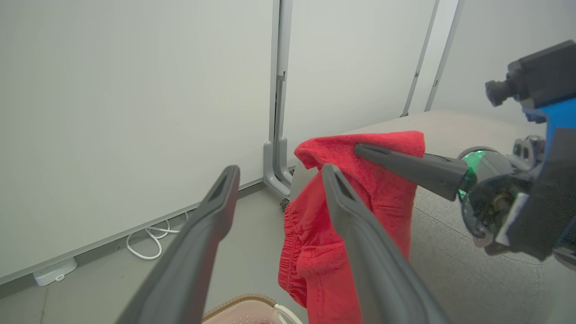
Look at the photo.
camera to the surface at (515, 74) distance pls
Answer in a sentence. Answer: The distance from the camera to the surface at (515, 74) is 12.2 cm.
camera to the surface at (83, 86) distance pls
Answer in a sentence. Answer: The distance from the camera to the surface at (83, 86) is 46.1 cm.
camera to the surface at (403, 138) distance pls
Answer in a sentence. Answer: The distance from the camera to the surface at (403, 138) is 17.1 cm.
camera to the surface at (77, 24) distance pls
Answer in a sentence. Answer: The distance from the camera to the surface at (77, 24) is 41.7 cm.
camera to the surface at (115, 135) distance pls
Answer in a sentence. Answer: The distance from the camera to the surface at (115, 135) is 53.7 cm.
